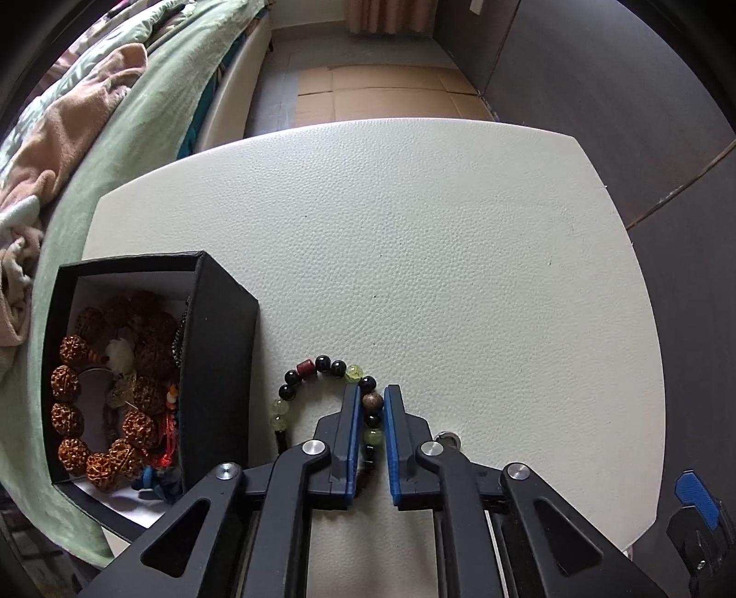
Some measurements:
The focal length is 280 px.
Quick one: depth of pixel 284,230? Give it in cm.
14.3 centimetres

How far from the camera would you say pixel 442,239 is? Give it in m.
0.144 metres

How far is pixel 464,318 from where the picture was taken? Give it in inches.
5.3 inches

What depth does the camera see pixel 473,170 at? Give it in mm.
156 millimetres

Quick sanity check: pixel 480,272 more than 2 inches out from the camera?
yes

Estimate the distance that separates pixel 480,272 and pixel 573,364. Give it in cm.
7.8 centimetres

